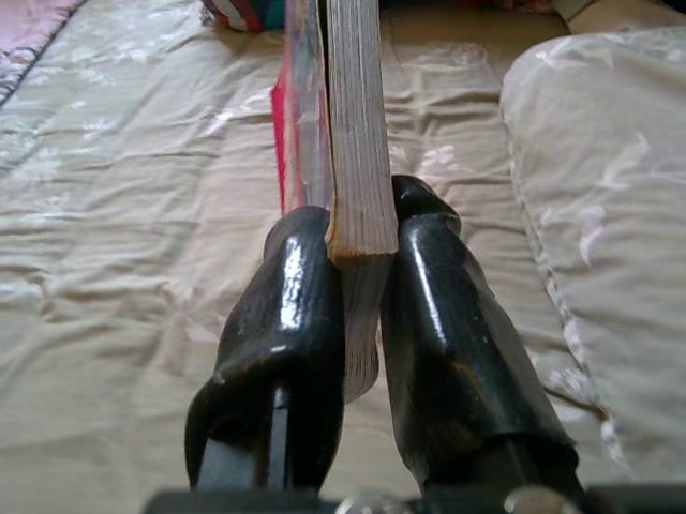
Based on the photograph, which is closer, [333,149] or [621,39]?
[333,149]

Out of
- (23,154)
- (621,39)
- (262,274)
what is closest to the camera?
(262,274)

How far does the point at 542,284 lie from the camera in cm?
42.0

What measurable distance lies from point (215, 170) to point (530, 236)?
40.4 centimetres

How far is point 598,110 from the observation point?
1.415 ft

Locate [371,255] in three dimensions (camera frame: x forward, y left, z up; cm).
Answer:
(6.7, -0.5, 0.0)

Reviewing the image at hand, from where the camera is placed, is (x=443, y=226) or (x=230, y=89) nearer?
(x=443, y=226)

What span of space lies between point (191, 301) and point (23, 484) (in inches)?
7.61

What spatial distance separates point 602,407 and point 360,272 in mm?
320

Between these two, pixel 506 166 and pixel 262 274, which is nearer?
pixel 262 274

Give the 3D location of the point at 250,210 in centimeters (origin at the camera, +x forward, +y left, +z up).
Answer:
(52.9, 10.9, 5.3)

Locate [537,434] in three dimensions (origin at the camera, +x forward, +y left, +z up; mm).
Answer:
(66, -31, -28)

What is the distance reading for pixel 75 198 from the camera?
1.847ft

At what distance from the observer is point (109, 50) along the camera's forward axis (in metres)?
0.82

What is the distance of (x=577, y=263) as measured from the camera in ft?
1.20

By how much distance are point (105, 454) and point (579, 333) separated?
1.307 feet

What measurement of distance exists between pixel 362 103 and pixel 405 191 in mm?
18

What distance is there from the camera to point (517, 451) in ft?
0.21

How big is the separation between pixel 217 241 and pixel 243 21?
1.681 ft

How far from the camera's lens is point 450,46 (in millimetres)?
734

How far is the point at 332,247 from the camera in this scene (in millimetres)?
66

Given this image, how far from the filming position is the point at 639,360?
290 millimetres

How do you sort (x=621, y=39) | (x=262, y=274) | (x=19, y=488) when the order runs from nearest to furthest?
1. (x=262, y=274)
2. (x=19, y=488)
3. (x=621, y=39)
